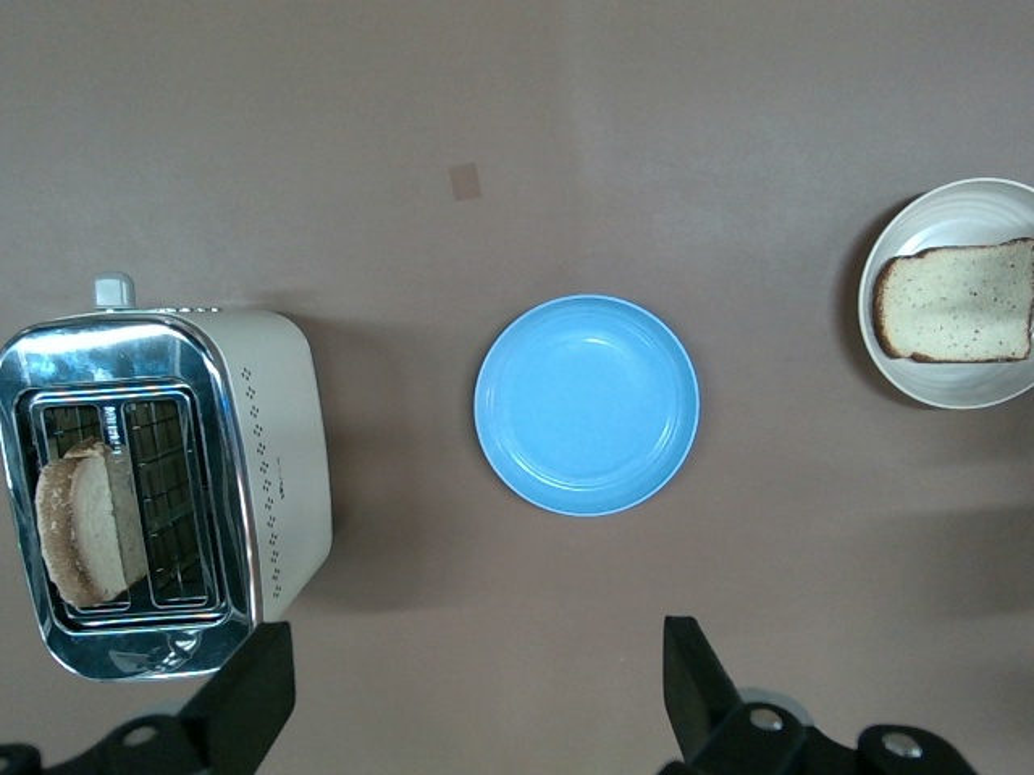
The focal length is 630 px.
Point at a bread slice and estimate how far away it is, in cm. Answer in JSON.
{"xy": [949, 305], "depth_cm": 54.6}
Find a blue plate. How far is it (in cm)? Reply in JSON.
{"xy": [587, 394], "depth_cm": 56.9}
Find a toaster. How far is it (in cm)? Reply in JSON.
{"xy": [199, 396], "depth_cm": 39.7}
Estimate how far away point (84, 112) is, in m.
0.545
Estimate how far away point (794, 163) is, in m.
0.549
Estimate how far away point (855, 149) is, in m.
0.547
